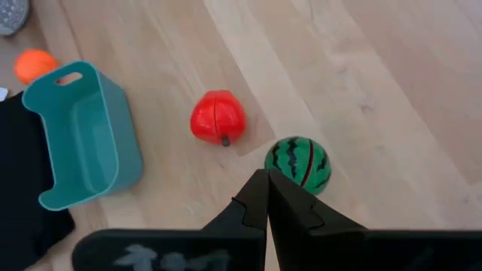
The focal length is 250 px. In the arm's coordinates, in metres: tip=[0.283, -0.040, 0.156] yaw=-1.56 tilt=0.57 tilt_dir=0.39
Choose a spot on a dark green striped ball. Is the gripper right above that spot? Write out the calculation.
Dark green striped ball: at (299, 163)
Going straight down, the gripper lands at: (285, 177)
Error right in the image ≈ 0.015 m
Error up in the image ≈ 0.012 m
Image right, in the arm's axes = (cos(yaw), sin(yaw)) = (cos(-1.56), sin(-1.56)) = (0.011, -1.000)
Image up, in the arm's axes = (-sin(yaw), cos(yaw)) = (1.000, 0.011)
Move = error right * image right + error up * image up = 0.015 * (0.011, -1.000) + 0.012 * (1.000, 0.011) = (0.012, -0.015) m
Target = tip + move = (0.283, -0.040) + (0.012, -0.015) = (0.295, -0.055) m
Length of the move = sqrt(0.012^2 + (-0.015)^2) = 0.019 m
Lined up (within 0.02 m)? 0.019 < 0.02, so yes
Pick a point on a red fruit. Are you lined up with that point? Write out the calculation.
Red fruit: at (217, 118)
Going straight down, the gripper lands at: (285, 177)
Error right in the image ≈ -0.061 m
Error up in the image ≈ 0.056 m
Image right, in the arm's axes = (cos(yaw), sin(yaw)) = (cos(-1.56), sin(-1.56)) = (0.011, -1.000)
Image up, in the arm's axes = (-sin(yaw), cos(yaw)) = (1.000, 0.011)
Move = error right * image right + error up * image up = -0.061 * (0.011, -1.000) + 0.056 * (1.000, 0.011) = (0.055, 0.062) m
Target = tip + move = (0.283, -0.040) + (0.055, 0.062) = (0.338, 0.022) m
Length of the move = sqrt(0.055^2 + 0.062^2) = 0.083 m
Lined up (within 0.02 m)? 0.083 >= 0.02, so no
